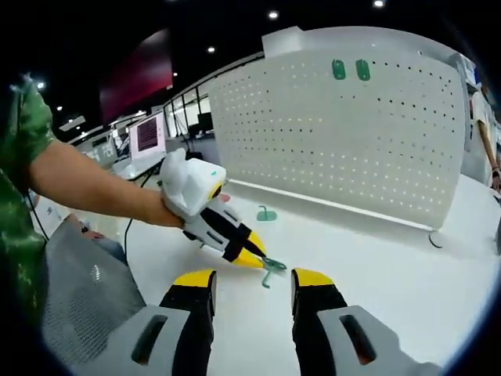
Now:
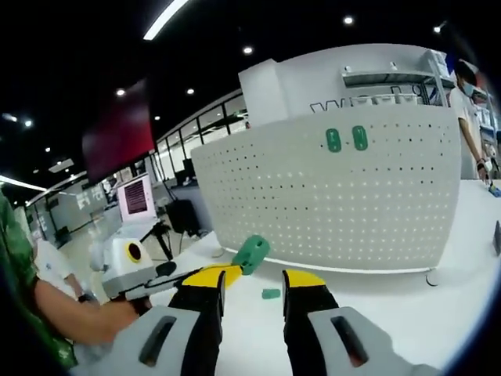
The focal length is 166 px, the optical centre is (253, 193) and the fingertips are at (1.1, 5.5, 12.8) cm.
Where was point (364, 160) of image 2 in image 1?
[366, 91]
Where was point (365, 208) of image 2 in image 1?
[367, 148]
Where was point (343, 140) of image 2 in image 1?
[347, 71]
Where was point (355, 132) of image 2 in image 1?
[359, 65]
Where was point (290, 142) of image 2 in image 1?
[300, 70]
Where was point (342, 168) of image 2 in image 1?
[346, 96]
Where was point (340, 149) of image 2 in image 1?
[345, 77]
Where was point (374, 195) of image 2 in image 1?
[376, 133]
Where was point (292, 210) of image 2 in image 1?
[297, 143]
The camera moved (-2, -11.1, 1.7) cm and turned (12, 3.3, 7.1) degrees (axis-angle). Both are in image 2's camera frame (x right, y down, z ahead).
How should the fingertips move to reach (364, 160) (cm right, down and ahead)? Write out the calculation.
In image 1: (366, 91)
Lens distortion: too large to triangulate
Estimated depth: about 24.5 cm
Right of the camera: about 20.0 cm
Down from the camera: about -5.9 cm
Offset = (right, down, depth) - fingertips = (20.0, -5.9, 24.5) - (1.1, 5.5, 12.8) = (18.9, -11.4, 11.7) cm
Would closing now pinch that exact spot? no
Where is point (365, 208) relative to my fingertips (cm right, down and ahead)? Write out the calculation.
In image 1: (367, 148)
Lens distortion: too large to triangulate
Estimated depth: about 27.1 cm
Right of the camera: about 22.2 cm
Down from the camera: about 2.9 cm
Offset = (right, down, depth) - fingertips = (22.2, 2.9, 27.1) - (1.1, 5.5, 12.8) = (21.1, -2.6, 14.3) cm
Would closing now pinch that exact spot? no
